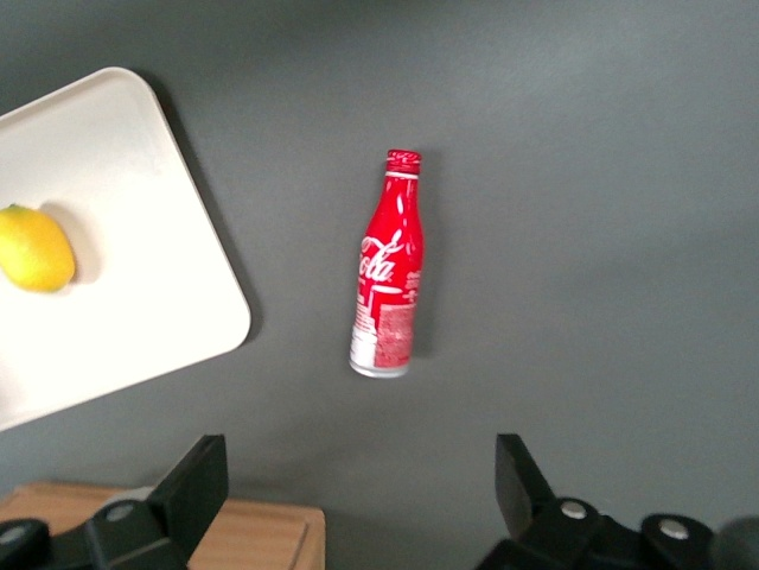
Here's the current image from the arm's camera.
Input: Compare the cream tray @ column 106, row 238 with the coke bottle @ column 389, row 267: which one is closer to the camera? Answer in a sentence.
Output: Comparing how far the cream tray @ column 106, row 238 and the coke bottle @ column 389, row 267 are from the camera, the nearer is the coke bottle.
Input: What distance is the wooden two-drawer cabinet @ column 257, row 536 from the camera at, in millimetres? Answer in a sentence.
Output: From the lens, the wooden two-drawer cabinet @ column 257, row 536 is about 426 millimetres away.
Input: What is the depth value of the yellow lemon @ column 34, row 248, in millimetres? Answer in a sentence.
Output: Relative to the camera, the yellow lemon @ column 34, row 248 sits at a depth of 390 millimetres.
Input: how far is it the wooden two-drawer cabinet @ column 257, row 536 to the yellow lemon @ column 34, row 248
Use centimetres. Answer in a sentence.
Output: The distance of the wooden two-drawer cabinet @ column 257, row 536 from the yellow lemon @ column 34, row 248 is about 32.5 centimetres.
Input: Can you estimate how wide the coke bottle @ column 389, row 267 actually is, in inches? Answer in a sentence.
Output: In reality, the coke bottle @ column 389, row 267 is 1.9 inches wide.
